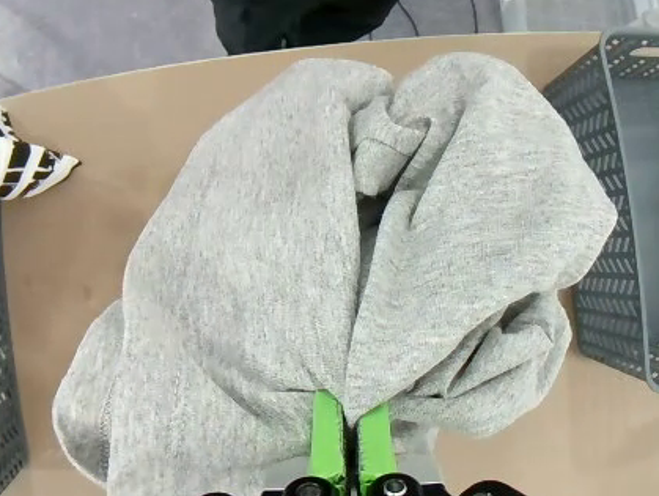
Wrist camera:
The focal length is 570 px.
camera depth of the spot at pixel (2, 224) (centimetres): 46.1
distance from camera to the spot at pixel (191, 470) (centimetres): 14.3
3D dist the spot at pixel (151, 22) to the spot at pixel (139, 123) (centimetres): 102.3
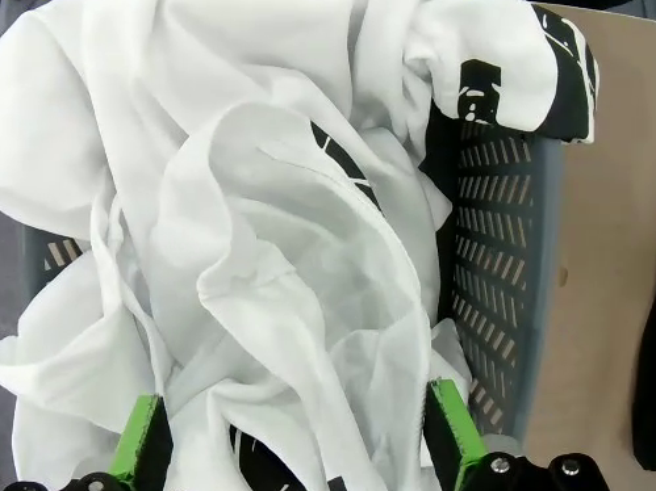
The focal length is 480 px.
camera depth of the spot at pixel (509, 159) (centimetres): 20.1
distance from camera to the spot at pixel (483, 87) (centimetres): 17.5
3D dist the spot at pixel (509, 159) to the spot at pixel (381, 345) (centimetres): 10.8
